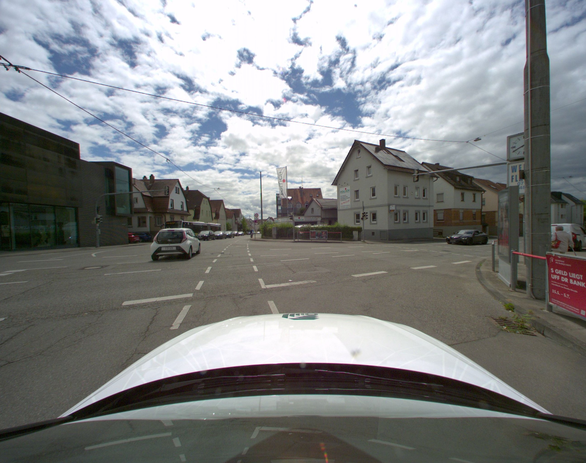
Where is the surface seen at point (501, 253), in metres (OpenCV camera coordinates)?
(5.95, 0.67, 6.40)

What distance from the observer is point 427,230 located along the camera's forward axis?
29.1 metres

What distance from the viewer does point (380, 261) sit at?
9.92 m

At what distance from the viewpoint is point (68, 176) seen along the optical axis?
20150 millimetres

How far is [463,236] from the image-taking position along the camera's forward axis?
19861mm

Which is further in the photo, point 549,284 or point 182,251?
point 182,251

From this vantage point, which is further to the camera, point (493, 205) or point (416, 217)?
point (493, 205)

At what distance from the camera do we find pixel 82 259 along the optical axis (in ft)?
34.1

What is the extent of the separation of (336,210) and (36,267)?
35.2m

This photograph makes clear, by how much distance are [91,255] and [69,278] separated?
759cm

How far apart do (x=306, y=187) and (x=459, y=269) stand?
6014 centimetres

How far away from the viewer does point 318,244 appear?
65.9 ft

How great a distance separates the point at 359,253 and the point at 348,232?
40.6ft

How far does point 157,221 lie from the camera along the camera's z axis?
1441 inches

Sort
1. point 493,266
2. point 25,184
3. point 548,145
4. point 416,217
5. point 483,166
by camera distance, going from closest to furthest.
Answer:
point 548,145
point 493,266
point 483,166
point 25,184
point 416,217

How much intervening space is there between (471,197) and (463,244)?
2060cm

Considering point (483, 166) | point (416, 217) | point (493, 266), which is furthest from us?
point (416, 217)

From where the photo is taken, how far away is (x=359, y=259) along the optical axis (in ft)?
33.8

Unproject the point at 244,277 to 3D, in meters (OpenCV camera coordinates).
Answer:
(-1.54, 1.38, 6.48)

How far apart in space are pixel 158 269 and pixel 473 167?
17909 millimetres

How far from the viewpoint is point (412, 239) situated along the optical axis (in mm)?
25407

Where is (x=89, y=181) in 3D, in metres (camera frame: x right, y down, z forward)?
(-21.68, -4.98, 22.92)
